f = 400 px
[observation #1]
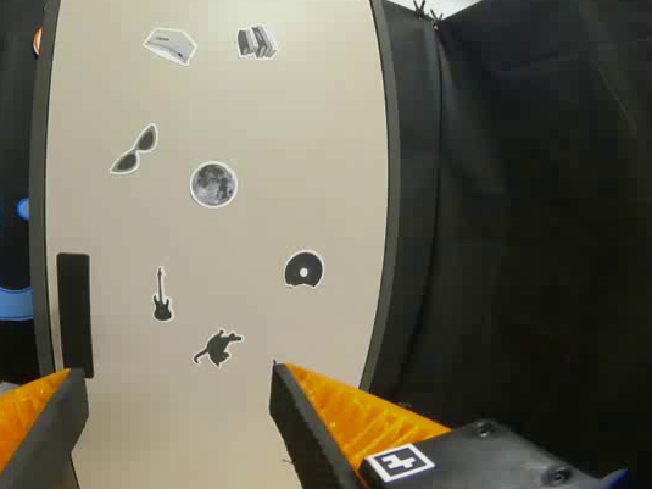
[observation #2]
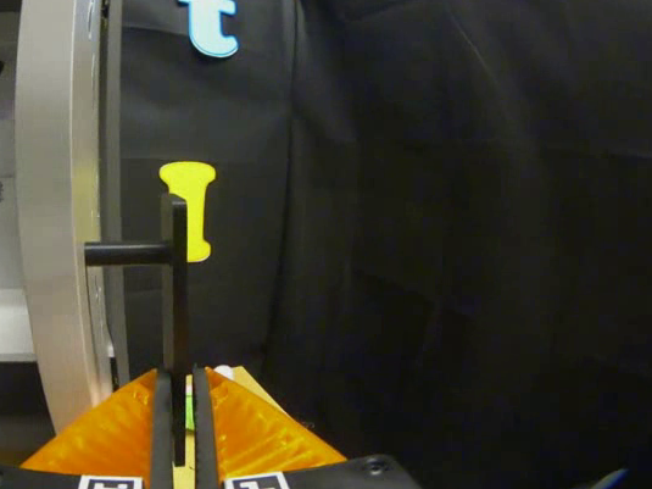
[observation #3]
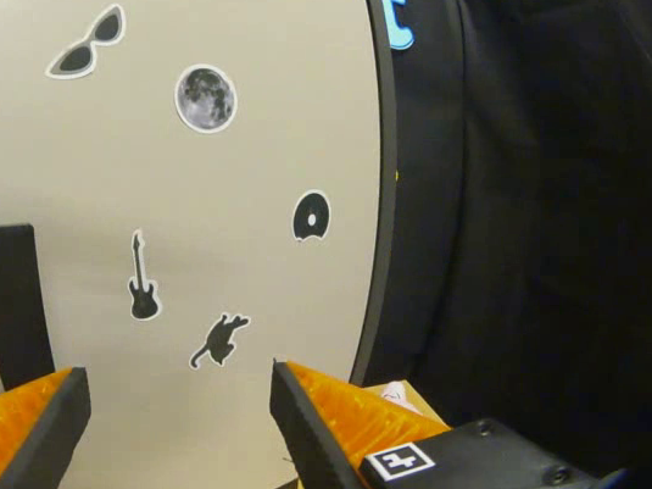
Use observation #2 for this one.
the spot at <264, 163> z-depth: 1.18 m.
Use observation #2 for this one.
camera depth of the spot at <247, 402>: 0.12 m.
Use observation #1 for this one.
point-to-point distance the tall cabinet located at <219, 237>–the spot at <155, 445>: 0.29 m.
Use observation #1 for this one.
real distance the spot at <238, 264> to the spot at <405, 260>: 0.89 m.
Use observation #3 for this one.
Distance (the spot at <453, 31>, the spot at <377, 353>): 1.12 m.
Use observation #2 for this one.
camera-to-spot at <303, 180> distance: 1.24 m.
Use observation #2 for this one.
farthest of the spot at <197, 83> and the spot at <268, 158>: The spot at <268, 158>.
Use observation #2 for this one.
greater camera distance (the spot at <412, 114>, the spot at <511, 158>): The spot at <412, 114>.
